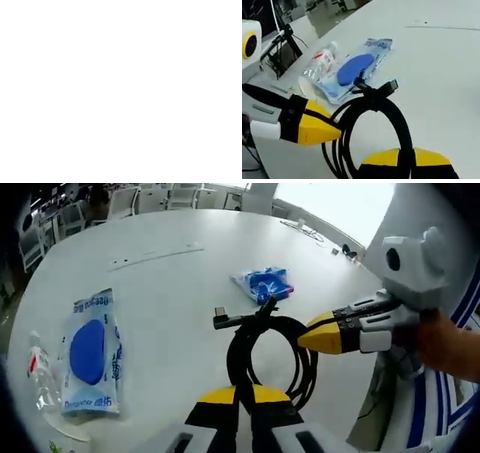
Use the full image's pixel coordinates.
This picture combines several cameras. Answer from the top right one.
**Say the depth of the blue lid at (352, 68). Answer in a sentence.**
The blue lid at (352, 68) lies at roughly 38.7 centimetres from the camera.

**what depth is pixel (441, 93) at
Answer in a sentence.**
Pixel (441, 93) has a depth from the camera of 23.6 centimetres.

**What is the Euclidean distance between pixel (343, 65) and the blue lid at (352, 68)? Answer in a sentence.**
Between pixel (343, 65) and the blue lid at (352, 68), the distance is 3.6 centimetres.

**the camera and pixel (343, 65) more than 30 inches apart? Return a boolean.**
false

